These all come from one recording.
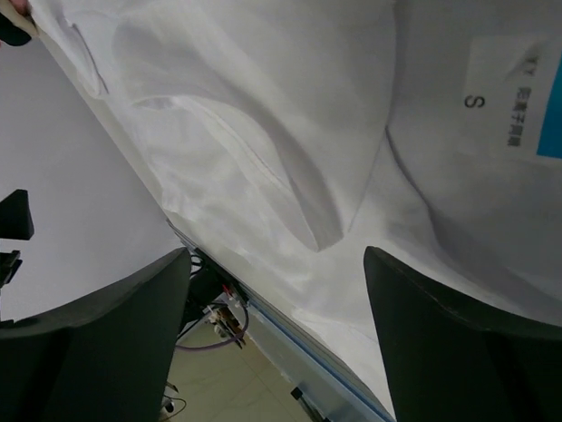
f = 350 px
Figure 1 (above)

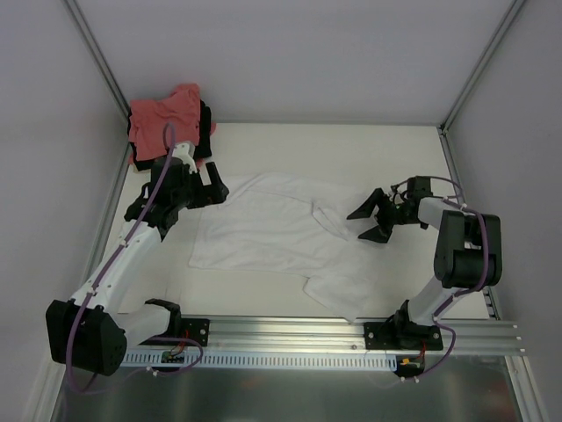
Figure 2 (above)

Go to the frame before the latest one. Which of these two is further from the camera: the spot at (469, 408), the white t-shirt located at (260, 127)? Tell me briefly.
The white t-shirt located at (260, 127), by depth.
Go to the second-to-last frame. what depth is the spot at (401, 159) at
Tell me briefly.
It's roughly 4.7 inches from the lens.
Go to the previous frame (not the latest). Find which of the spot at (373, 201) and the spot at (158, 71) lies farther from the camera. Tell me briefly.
The spot at (158, 71) is further.
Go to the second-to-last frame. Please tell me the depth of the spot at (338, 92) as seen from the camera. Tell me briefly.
It's roughly 4.7 inches from the lens.
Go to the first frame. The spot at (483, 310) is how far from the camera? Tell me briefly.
3.2 inches from the camera.
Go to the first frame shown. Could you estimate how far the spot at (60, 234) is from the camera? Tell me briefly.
32.0 inches, roughly.
